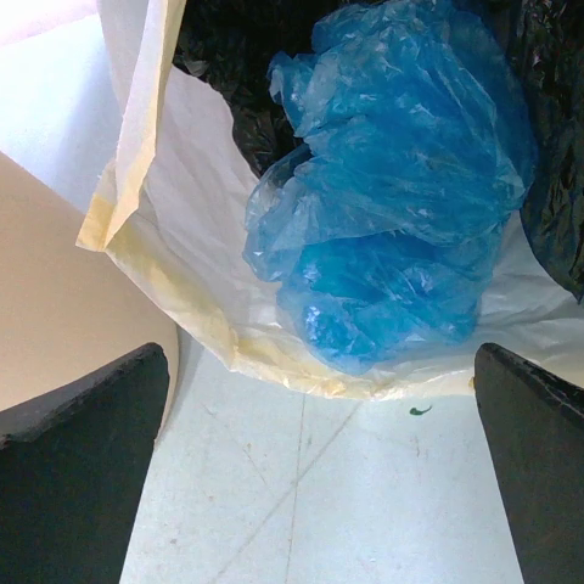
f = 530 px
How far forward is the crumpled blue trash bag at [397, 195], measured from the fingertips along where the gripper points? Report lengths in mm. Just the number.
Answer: 58
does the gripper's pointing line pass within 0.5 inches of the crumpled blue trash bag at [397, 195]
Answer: Nope
